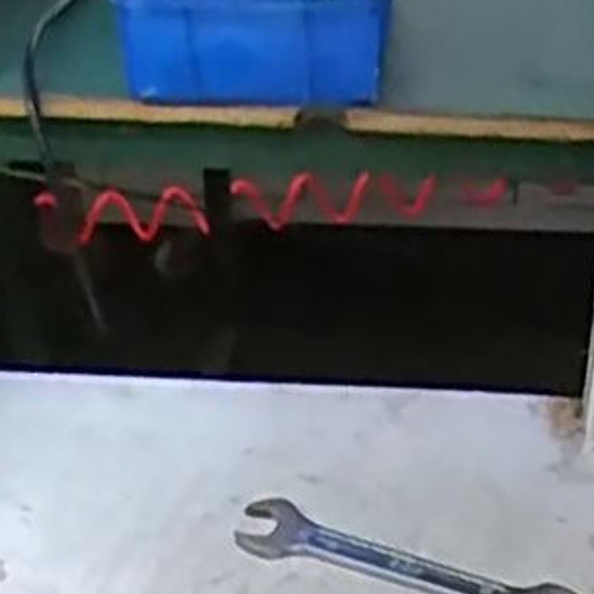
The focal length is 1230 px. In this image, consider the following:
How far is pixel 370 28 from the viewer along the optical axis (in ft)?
1.99

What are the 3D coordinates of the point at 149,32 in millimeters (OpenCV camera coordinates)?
(-74, -132, 634)

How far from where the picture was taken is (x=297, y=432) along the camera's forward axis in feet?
2.07

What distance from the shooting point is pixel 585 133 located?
2.050 feet

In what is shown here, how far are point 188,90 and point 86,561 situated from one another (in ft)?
0.81

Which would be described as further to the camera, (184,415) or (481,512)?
(184,415)

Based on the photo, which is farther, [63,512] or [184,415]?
[184,415]

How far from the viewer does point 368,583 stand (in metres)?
0.54

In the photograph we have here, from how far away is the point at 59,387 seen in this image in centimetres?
69.4

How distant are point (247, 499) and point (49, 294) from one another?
61.67 inches

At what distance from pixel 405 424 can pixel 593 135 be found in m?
0.17

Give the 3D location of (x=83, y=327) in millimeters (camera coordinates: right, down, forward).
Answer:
(-378, 54, 2170)

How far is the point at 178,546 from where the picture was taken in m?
0.57

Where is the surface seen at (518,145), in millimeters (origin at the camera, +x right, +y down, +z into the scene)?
(116, -78, 659)

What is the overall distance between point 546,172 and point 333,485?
0.673 feet

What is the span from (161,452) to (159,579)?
9.7 centimetres

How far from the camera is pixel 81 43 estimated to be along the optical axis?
78.8cm

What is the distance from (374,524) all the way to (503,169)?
0.721ft

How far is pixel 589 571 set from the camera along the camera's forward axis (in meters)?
0.55

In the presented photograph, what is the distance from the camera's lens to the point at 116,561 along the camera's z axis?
57.3cm
